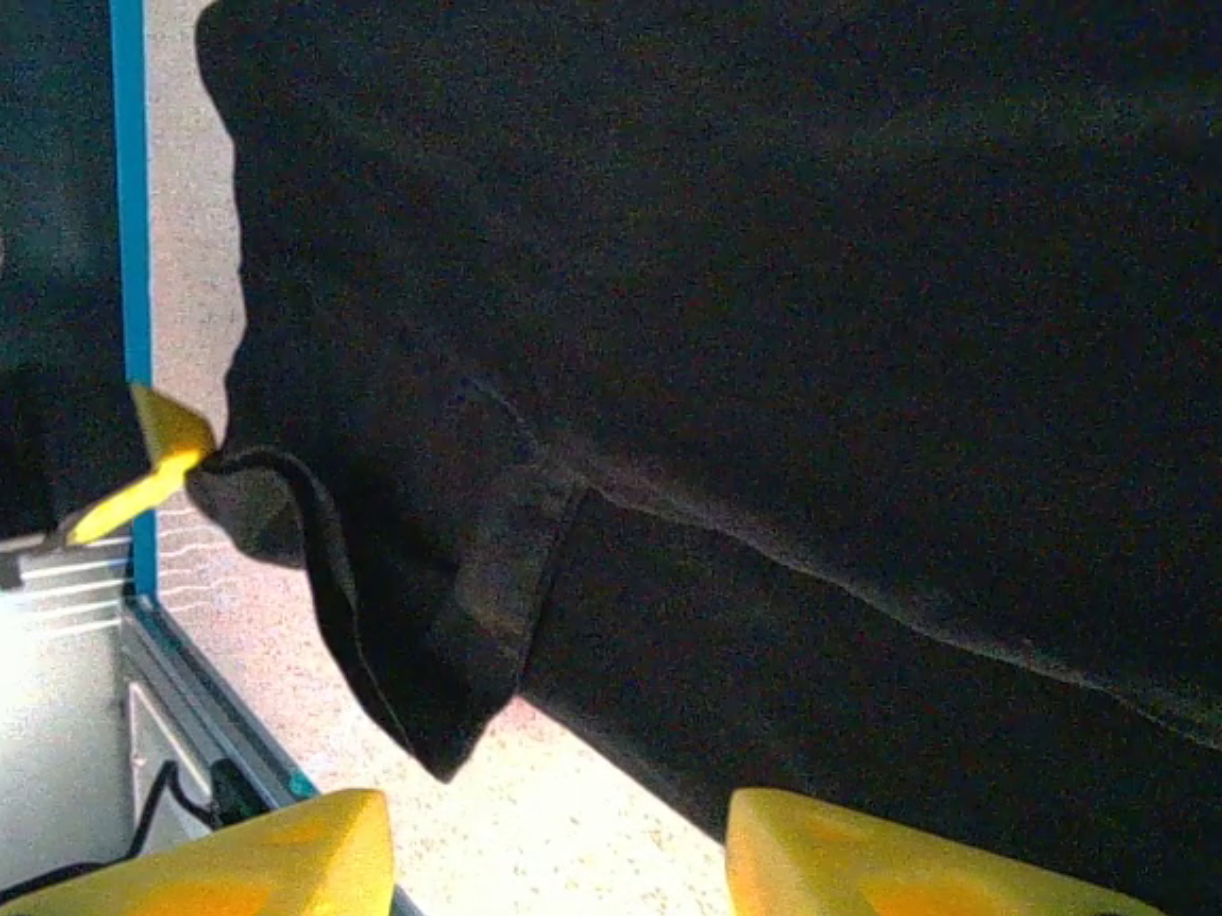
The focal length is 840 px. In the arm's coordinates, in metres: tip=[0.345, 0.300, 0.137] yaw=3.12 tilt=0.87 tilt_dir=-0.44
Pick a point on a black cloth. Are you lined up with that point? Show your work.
Black cloth: pixel (723, 381)
Spot straight below the gripper: (969, 626)
Error right in the picture: about -0.062 m
Error up in the picture: about 0.051 m
Picture right, in the arm's axes = (cos(yaw), sin(yaw)) = (cos(3.12), sin(3.12)) = (-1.000, 0.022)
Picture up, in the arm's axes = (-sin(yaw), cos(yaw)) = (-0.022, -1.000)
Move = error right * picture right + error up * picture up = -0.062 * (-1.000, 0.022) + 0.051 * (-0.022, -1.000) = (0.061, -0.052) m
Goal = tip + move = (0.345, 0.300) + (0.061, -0.052) = (0.406, 0.248) m
Distance to move = sqrt(0.061^2 + (-0.052)^2) = 0.080 m
Lined up (within 0.02 m)? 0.080 >= 0.02, so no
